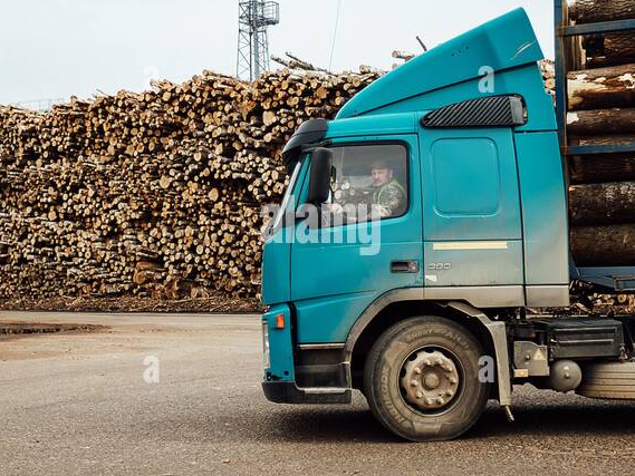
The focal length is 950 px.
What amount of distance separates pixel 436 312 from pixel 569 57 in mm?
2280

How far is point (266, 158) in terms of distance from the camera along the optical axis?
18.6 m

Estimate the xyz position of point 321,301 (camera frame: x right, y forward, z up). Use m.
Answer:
(0.03, 7.11, -0.48)

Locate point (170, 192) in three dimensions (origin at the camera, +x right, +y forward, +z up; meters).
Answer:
(-3.08, 19.99, 0.95)

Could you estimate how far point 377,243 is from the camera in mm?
7093

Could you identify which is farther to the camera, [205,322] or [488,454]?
[205,322]

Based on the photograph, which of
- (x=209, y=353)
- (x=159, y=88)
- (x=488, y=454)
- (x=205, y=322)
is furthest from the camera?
(x=159, y=88)

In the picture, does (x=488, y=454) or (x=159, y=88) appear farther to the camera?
(x=159, y=88)

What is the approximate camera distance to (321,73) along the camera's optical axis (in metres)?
18.3

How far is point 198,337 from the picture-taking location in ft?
48.0

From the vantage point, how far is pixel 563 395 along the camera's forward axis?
9428 mm

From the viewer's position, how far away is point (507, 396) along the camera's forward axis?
22.7 feet

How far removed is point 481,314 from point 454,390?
60 cm

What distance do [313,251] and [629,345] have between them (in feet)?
8.42

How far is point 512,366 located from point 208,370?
4.78 meters

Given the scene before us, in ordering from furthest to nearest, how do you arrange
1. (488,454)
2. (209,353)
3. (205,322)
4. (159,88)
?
(159,88) > (205,322) > (209,353) > (488,454)

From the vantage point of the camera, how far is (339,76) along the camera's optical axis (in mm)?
18142

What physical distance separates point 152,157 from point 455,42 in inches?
532

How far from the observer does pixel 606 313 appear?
7553mm

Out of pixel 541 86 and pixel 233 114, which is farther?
pixel 233 114

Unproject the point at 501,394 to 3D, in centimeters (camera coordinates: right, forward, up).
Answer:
(135, 696, -115)

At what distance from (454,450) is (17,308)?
705 inches

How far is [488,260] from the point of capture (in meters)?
7.12
